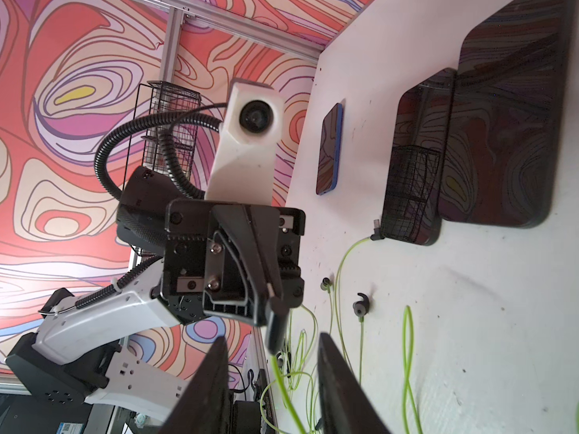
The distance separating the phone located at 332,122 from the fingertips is 44.1 cm.
